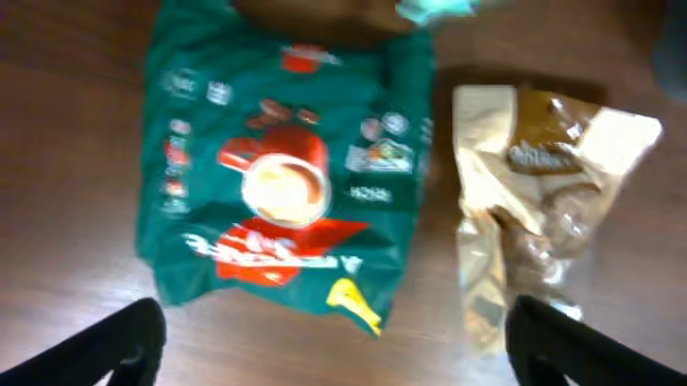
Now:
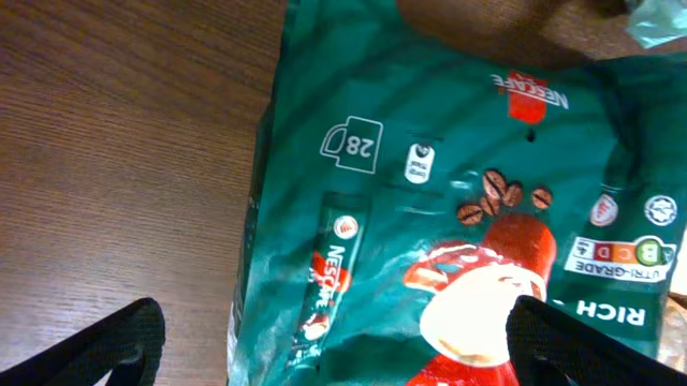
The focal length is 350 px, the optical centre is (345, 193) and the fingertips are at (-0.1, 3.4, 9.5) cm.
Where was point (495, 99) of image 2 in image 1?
[275, 59]
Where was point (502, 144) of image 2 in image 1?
[282, 84]
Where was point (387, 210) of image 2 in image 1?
[203, 119]
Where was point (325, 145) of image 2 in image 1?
[165, 84]
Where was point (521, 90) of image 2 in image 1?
[296, 54]
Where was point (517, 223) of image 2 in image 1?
[289, 129]
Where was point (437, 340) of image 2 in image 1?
[254, 205]
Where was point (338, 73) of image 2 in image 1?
[172, 48]
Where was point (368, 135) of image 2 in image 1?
[189, 79]
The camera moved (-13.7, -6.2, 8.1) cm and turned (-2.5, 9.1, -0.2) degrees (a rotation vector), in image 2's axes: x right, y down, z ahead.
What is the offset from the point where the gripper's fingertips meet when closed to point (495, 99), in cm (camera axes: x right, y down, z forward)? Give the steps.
In image 1: (275, 59)
Lens distortion: small
Corrected for the turn = (275, 59) rotated by (2.5, -9.1, 0.2) degrees = (213, 34)
Parallax in x = 213 − 495 = -282 px
Pixels from centre = 213 − 345 = -132 px
Depth = (focal length × move right − pixels from centre × move ahead) / parallax = (350 × (-13.7) − (-132) × 8.1) / (-282) = (-4795 − (-1069.2)) / (-282) = -3725.8 / (-282) = 13.2 cm
Right of the camera = (x − centre x) × depth / focal length = (495 − 345) × 13.2 / 350 = 5.7 cm
Down from the camera = (y − centre y) × depth / focal length = (99 − 193) × 13.2 / 350 = -3.5 cm
Offset = (right, down, depth) − fingertips = (5.7, -3.5, 13.2) − (-0.1, 3.4, 9.5) = (5.8, -6.9, 3.7) cm
Between the fingers? no
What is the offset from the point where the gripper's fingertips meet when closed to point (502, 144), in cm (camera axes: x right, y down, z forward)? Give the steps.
In image 1: (282, 84)
Lens distortion: small
Corrected for the turn = (282, 84) rotated by (2.5, -9.1, 0.2) degrees = (221, 62)
Parallax in x = 221 − 502 = -281 px
Pixels from centre = 221 − 345 = -124 px
Depth = (focal length × move right − pixels from centre × move ahead) / parallax = (350 × (-13.7) − (-124) × 8.1) / (-281) = (-4795 − (-1004.4)) / (-281) = -3790.6 / (-281) = 13.5 cm
Right of the camera = (x − centre x) × depth / focal length = (502 − 345) × 13.5 / 350 = 6.1 cm
Down from the camera = (y − centre y) × depth / focal length = (144 − 193) × 13.5 / 350 = -1.9 cm
Offset = (right, down, depth) − fingertips = (6.1, -1.9, 13.5) − (-0.1, 3.4, 9.5) = (6.2, -5.3, 4.0) cm
Between the fingers? no
